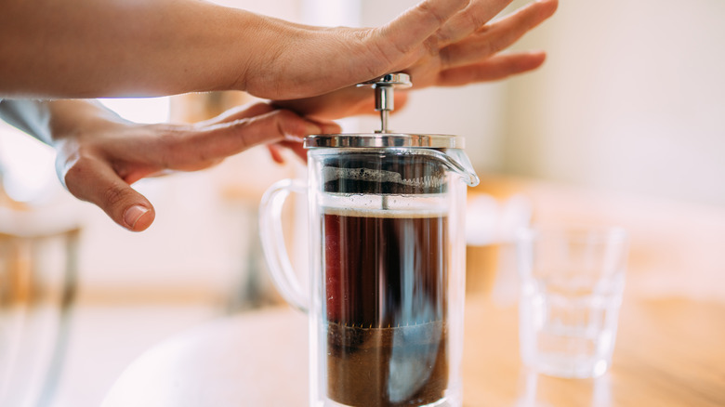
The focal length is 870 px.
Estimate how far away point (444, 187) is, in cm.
56.3
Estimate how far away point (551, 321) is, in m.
0.705
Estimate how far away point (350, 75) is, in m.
0.547
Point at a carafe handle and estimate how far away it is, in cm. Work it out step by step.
Position in the image: (278, 242)
Edge pixels: (274, 183), (290, 304)
Apparent size = √((290 − 274)² + (304 − 183)²) = 122 px
True size ≈ 9.0 cm
Distance from the camera = focal length × true size ÷ apparent size = 870 × 9.0 ÷ 122 = 64.2 cm
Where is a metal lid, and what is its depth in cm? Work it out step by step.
Position in the image: (385, 140)
Edge pixels: (305, 140), (463, 140)
Apparent size = 463 − 305 = 158 px
True size ≈ 9.7 cm
Distance from the camera = focal length × true size ÷ apparent size = 870 × 9.7 ÷ 158 = 53.4 cm
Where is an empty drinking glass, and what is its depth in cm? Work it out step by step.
Position in the image: (570, 298)
Edge pixels: (562, 376), (577, 229)
Apparent size = √((577 − 562)² + (376 − 229)²) = 148 px
True size ≈ 11.8 cm
Distance from the camera = focal length × true size ÷ apparent size = 870 × 11.8 ÷ 148 = 69.4 cm
